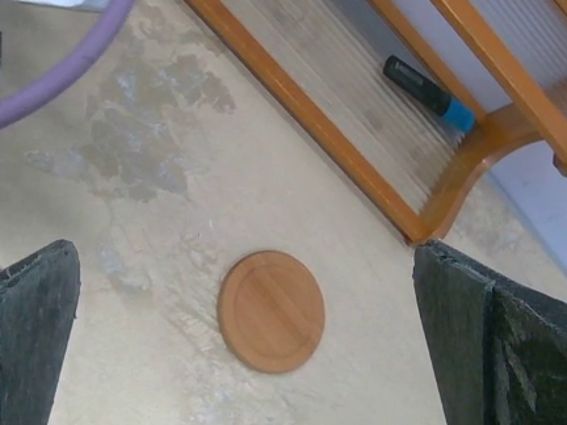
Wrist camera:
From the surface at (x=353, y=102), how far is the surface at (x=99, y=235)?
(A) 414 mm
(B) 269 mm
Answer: B
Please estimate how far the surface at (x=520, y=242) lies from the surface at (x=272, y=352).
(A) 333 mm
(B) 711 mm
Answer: A
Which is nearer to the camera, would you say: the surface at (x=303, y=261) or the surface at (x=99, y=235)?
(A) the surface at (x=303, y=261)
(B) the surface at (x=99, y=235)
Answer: B
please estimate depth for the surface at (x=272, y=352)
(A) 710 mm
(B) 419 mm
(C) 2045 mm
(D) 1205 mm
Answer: B
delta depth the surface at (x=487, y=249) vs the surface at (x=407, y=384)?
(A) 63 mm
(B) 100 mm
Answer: B
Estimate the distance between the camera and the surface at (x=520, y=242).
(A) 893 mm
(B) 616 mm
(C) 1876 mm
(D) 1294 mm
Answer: B
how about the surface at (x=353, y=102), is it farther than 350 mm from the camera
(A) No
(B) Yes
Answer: B
